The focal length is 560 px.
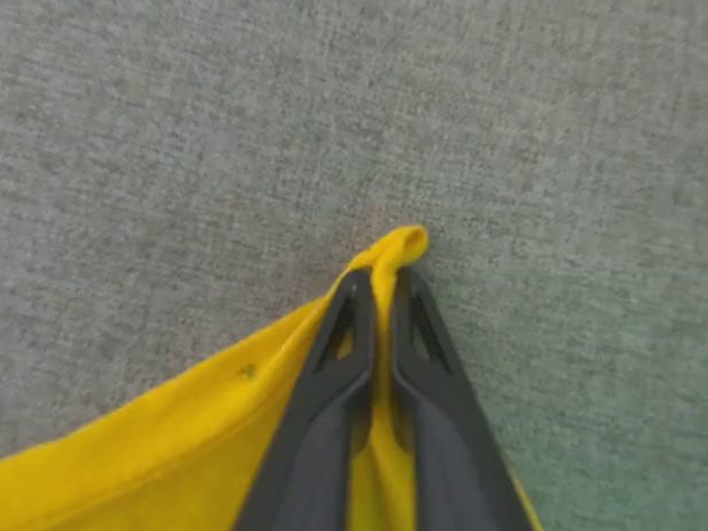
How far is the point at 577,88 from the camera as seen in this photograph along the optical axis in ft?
0.32

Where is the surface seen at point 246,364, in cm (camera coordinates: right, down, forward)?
(-1.7, 1.6, 9.3)

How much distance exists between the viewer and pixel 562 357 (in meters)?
0.10

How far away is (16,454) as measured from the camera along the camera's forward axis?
0.09 m

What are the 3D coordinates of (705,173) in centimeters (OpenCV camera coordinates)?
(6.5, -1.7, 9.9)

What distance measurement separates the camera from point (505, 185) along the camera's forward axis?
97 millimetres

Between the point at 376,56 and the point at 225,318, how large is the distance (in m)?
0.05

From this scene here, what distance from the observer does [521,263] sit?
0.320 ft

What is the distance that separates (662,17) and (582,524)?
9.4cm

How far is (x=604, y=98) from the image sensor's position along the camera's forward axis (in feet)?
0.32

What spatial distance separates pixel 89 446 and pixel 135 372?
1.2 centimetres

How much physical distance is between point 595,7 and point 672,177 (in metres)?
0.04

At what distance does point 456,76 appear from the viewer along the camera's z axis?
0.10 m

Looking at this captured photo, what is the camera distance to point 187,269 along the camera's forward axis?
95mm

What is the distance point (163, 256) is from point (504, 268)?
58mm

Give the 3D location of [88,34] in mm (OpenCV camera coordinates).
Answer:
(-45, -39, 94)

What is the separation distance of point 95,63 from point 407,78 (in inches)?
2.10

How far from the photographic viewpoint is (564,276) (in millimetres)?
98
